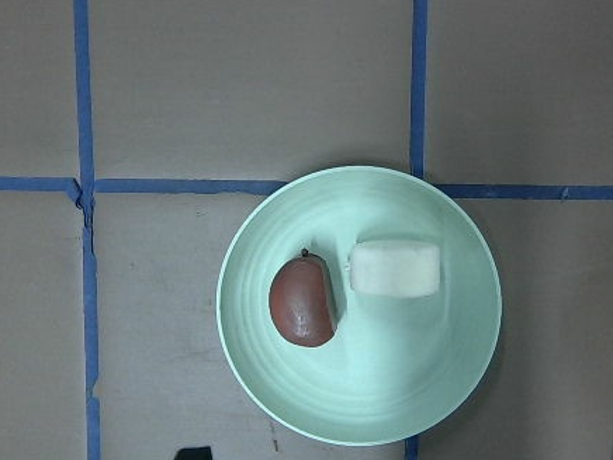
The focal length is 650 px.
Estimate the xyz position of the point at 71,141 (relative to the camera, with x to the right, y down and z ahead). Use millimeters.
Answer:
(-170, -64, 489)

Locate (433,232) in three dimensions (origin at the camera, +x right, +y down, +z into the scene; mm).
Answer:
(92, 2, 465)

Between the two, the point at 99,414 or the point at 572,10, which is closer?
the point at 572,10

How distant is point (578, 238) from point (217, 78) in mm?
287

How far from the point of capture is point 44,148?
1.612 ft

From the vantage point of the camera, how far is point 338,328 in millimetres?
484

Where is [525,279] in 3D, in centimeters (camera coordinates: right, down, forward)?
(16.1, 3.6, 47.1)

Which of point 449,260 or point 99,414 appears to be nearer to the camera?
point 449,260

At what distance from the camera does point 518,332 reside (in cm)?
47.6

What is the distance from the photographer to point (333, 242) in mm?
477

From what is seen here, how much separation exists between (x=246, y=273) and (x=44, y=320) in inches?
6.28

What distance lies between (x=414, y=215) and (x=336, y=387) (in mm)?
141

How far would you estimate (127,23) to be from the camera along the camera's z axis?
476 millimetres

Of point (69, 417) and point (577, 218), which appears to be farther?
point (69, 417)

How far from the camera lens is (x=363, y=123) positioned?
1.538 ft

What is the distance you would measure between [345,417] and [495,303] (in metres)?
0.139

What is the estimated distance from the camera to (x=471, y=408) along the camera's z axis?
0.486 metres

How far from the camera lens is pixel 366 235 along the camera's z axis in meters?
0.475

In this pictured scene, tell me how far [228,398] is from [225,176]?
0.552 ft

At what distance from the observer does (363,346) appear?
0.484 meters

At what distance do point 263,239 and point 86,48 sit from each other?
18.6 centimetres
